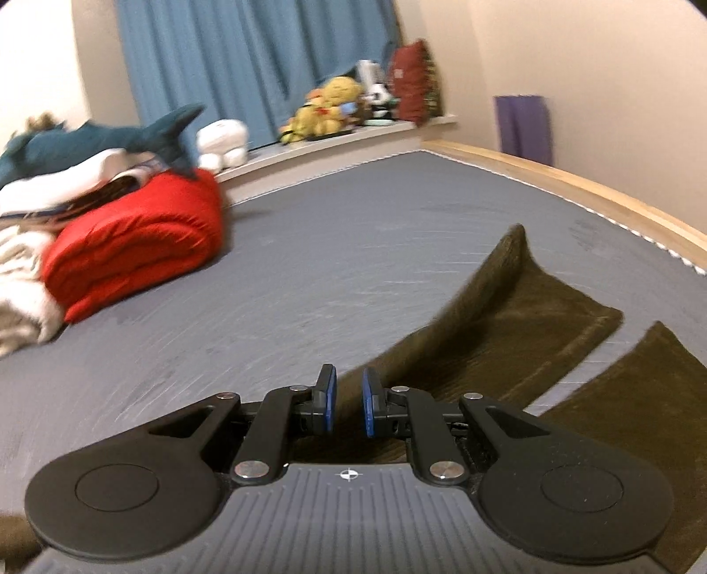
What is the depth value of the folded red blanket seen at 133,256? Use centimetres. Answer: The camera is 73.7 cm from the folded red blanket seen at 133,256.
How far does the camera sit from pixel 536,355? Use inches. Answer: I'd estimate 13.3 in.
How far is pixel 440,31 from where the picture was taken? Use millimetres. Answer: The depth is 1062 mm.
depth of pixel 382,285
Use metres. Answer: Around 0.542 m.
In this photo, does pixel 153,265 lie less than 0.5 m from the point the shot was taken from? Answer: No.
